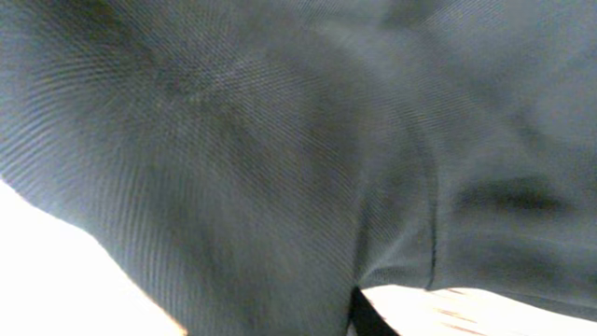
Query: Gripper vs the cloth at column 297, row 149 in the camera picture: move up or move down to point straight at it?
Result: up
